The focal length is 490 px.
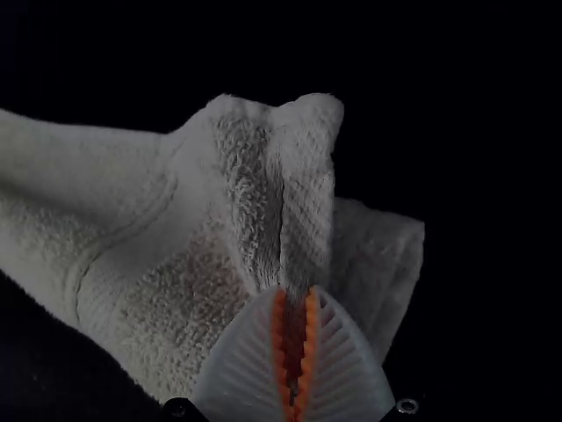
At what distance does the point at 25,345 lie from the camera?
0.240 meters

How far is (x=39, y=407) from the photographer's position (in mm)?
228

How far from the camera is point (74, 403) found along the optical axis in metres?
0.218

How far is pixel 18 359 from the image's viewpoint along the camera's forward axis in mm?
241

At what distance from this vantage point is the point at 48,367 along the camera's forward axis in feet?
0.753

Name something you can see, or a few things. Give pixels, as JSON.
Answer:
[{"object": "towel", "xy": [203, 255]}]
